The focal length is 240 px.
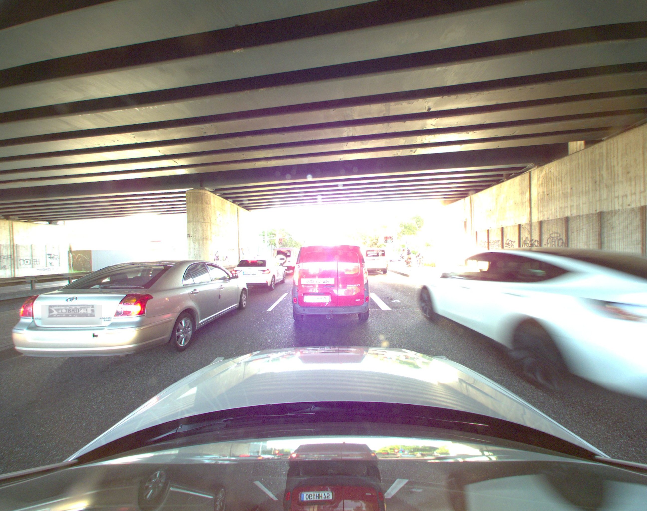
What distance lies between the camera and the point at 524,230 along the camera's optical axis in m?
10.6

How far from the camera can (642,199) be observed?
6.54m

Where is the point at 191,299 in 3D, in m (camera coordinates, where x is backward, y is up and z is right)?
(-4.13, -0.76, -2.32)

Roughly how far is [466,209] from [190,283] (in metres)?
15.8

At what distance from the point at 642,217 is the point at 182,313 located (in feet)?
37.1

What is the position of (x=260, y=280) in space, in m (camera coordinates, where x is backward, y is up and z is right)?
(-9.87, -1.05, -2.74)

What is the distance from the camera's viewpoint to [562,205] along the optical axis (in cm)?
880

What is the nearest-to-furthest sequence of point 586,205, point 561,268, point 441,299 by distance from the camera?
point 561,268
point 441,299
point 586,205

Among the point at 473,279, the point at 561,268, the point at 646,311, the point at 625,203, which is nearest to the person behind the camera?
the point at 646,311

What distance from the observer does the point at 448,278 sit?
4609 mm

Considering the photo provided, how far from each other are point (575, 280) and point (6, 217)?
3436 cm

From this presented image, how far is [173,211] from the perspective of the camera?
20.1m

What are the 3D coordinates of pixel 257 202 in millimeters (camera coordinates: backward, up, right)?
(-17963, 3748, -5200)

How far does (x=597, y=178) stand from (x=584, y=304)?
850cm

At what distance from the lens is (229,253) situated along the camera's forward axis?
15.2 metres

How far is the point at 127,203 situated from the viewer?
1635 cm

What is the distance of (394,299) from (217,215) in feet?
35.6

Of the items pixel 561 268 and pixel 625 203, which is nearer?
pixel 561 268

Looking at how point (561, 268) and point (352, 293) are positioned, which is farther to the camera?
point (352, 293)

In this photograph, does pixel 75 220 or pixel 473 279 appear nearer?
pixel 473 279

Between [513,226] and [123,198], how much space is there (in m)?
21.7

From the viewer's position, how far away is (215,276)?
6150 millimetres

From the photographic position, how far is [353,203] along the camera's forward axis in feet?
61.3
